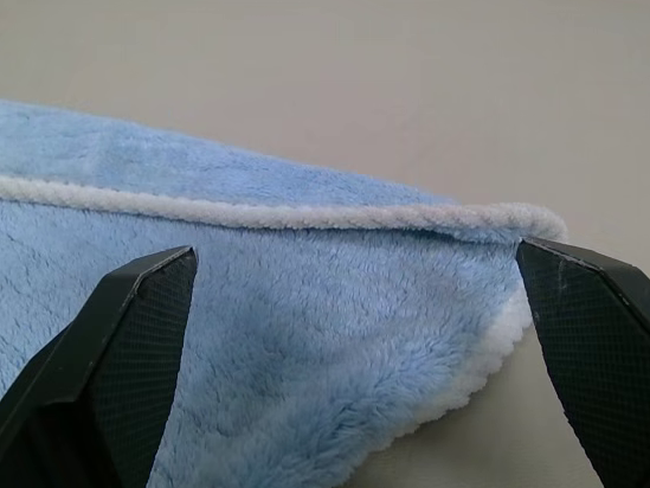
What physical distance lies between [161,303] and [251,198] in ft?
0.275

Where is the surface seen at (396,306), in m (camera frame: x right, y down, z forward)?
(0.020, 0.018, 0.134)

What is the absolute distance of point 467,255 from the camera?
0.142 meters

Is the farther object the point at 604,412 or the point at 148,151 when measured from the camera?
the point at 148,151

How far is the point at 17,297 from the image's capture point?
0.140m

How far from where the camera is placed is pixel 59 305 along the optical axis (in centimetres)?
13.8

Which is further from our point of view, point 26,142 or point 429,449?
point 26,142

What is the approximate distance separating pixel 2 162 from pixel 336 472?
0.566 ft

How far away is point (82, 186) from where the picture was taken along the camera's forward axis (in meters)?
0.169

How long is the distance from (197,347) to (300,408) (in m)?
0.035

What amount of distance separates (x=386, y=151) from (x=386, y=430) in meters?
0.124

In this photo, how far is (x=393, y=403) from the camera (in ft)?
0.353

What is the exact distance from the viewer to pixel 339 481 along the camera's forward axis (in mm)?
100

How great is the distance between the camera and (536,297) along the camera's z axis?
0.095m

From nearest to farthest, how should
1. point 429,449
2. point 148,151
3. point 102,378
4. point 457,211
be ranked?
point 102,378
point 429,449
point 457,211
point 148,151

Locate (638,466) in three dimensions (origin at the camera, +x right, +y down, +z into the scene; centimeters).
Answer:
(4.4, 3.1, 6.7)

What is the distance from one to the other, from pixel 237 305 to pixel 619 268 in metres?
0.096

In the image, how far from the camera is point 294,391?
116 mm

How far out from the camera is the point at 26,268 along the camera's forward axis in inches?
5.79

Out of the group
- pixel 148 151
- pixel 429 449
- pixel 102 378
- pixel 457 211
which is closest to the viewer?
pixel 102 378

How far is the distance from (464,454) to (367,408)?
2.4 cm

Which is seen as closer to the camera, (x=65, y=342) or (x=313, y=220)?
(x=65, y=342)

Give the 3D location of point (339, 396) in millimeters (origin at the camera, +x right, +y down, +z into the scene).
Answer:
(3, 35, 110)
